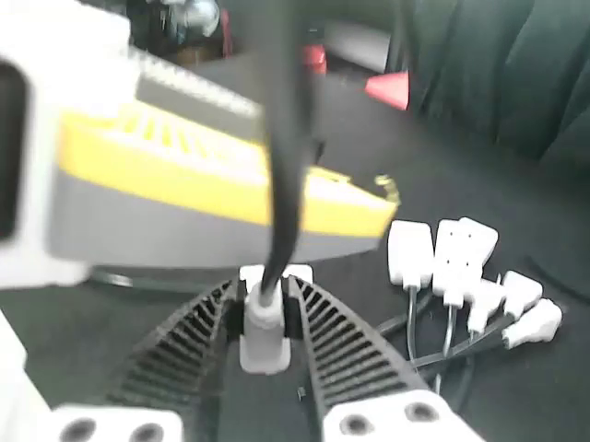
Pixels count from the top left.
which is nearer, pixel [64, 363] or the white plug at pixel [265, 344]
The white plug at pixel [265, 344]
What depth does the camera see pixel [510, 106] at?
457mm
Tell me the depth offset from pixel [75, 114] to pixel [581, 20].
311mm
Depth comparison between pixel [60, 217] and pixel [343, 296]: which is farther?
Pixel [343, 296]
From pixel [60, 217], how far is pixel [343, 296]?
231mm
